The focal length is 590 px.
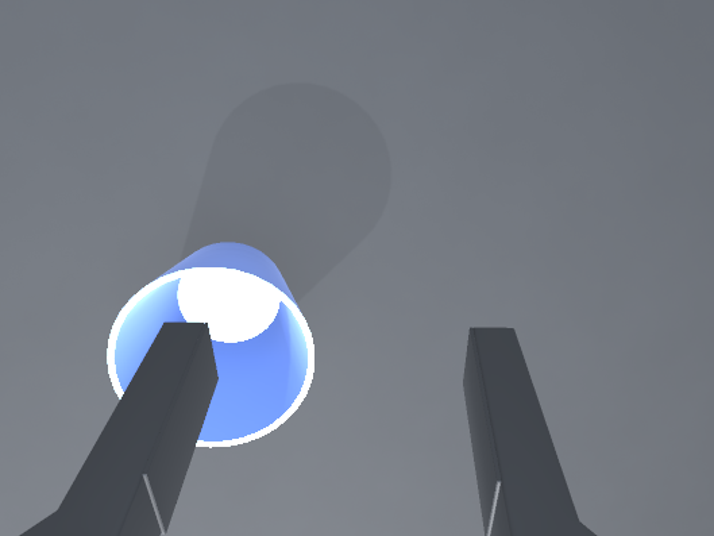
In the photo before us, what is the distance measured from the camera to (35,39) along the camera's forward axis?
11.25 inches

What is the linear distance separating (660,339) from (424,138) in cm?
21.0

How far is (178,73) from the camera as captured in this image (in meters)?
0.297

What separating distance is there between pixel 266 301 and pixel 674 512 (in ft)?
1.135

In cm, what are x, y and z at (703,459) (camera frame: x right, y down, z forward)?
(25.2, 13.9, 42.0)

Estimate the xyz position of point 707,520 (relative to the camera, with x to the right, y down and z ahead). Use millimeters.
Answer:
(268, 192, 441)

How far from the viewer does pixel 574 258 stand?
1.166ft

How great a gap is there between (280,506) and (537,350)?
7.77 inches

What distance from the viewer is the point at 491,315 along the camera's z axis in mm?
362

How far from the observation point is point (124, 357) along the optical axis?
0.878 ft

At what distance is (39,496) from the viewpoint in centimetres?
36.8

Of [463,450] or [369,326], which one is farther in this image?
[463,450]

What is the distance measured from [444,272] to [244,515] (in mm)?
207

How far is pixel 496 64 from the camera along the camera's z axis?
12.30 inches

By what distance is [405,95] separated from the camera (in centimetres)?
31.3

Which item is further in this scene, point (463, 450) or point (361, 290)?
point (463, 450)
